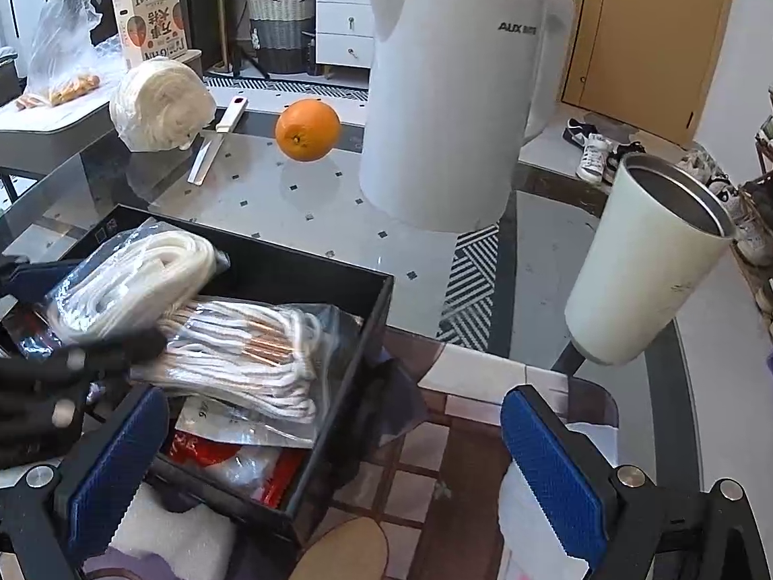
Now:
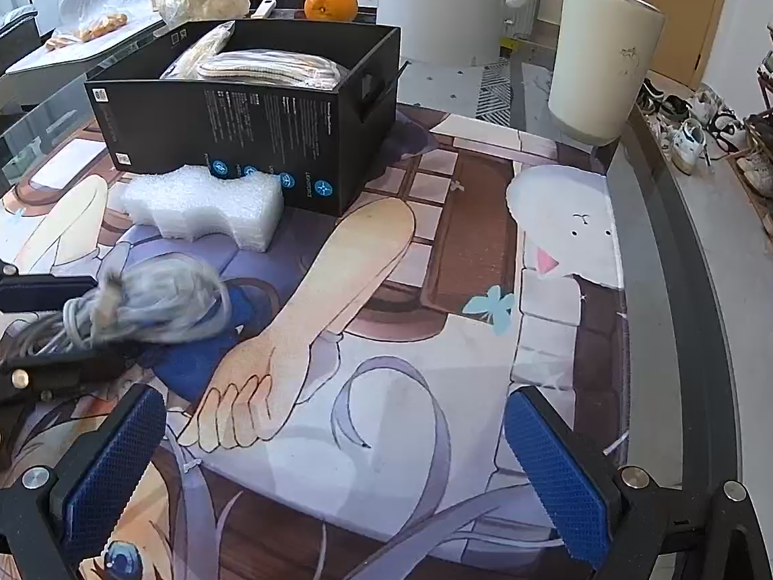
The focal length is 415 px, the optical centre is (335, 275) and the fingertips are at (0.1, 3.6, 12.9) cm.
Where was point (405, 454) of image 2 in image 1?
out of view
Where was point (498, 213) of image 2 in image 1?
[485, 530]
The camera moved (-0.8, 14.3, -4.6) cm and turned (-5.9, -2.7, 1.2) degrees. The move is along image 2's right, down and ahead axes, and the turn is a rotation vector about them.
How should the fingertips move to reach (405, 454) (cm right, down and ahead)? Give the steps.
Match in image 1: out of view, so can't triangulate
Estimated depth ≈ 14.1 cm
Right of the camera ≈ 2.5 cm
Down from the camera ≈ 6.6 cm
Offset = (right, down, depth) − fingertips = (2.5, 6.6, 14.1) − (0.1, 3.6, 12.9) = (2.4, 3.0, 1.2) cm
Between the fingers? no
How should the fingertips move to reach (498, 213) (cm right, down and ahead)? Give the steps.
Match in image 1: (485, 530)
Lens distortion: too large to triangulate
Estimated depth ≈ 22.3 cm
Right of the camera ≈ 9.3 cm
Down from the camera ≈ -3.6 cm
Offset = (right, down, depth) − fingertips = (9.3, -3.6, 22.3) − (0.1, 3.6, 12.9) = (9.2, -7.2, 9.4) cm
Between the fingers? no
